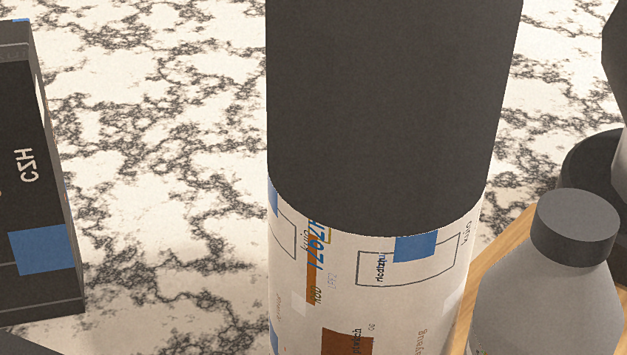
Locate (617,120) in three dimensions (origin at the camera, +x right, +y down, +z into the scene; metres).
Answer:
(0.240, -0.045, 0.627)

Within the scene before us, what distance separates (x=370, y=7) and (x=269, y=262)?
14.1 centimetres

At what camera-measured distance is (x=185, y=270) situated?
48.6 centimetres

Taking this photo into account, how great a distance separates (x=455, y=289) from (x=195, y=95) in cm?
36.7

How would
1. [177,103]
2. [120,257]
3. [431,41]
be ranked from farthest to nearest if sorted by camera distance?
[177,103] > [120,257] > [431,41]

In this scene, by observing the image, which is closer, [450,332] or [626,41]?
[450,332]

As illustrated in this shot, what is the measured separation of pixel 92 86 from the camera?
0.646 meters

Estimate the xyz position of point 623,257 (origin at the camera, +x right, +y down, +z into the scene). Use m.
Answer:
(0.184, 0.048, 0.470)

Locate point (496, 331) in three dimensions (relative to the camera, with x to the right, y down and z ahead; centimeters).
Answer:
(7.2, 6.0, 31.1)

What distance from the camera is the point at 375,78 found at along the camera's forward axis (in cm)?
24.5

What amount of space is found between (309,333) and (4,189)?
17.3 cm

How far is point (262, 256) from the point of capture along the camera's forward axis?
49.8 centimetres

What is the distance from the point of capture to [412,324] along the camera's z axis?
31.9 centimetres

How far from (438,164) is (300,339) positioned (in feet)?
0.365

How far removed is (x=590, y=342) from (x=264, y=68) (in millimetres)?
432

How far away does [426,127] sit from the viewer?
0.257m

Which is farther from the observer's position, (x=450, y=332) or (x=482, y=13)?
(x=450, y=332)

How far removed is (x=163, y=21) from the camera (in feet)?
2.419

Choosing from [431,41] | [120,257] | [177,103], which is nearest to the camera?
[431,41]

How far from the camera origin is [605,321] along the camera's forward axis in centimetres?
30.2

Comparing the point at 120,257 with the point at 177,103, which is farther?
the point at 177,103

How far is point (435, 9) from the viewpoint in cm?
23.6

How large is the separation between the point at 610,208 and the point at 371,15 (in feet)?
0.412
